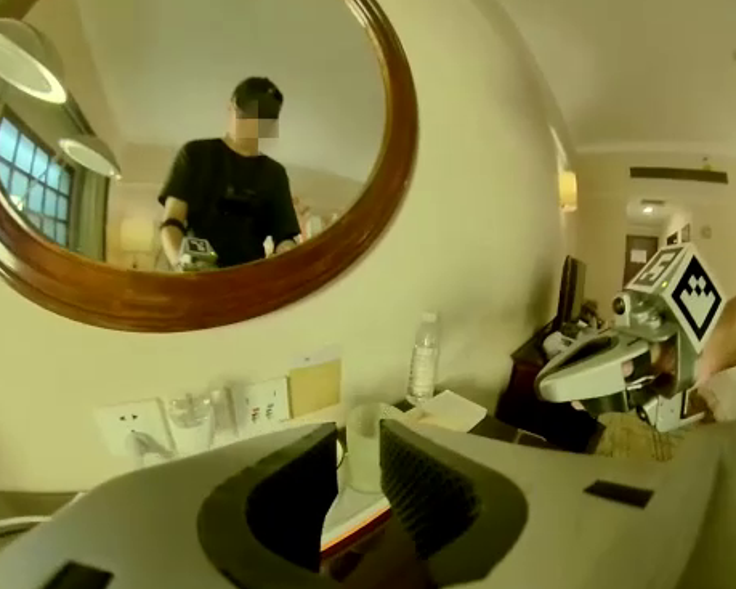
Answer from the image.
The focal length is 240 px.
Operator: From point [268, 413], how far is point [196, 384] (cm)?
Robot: 12.4 cm.
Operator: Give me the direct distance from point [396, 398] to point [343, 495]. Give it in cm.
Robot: 30.9 cm.
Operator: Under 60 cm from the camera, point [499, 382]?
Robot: No.
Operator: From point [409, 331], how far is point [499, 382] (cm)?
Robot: 82.2 cm.
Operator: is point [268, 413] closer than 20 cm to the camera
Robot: No.
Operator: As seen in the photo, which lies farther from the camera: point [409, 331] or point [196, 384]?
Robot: Point [409, 331].
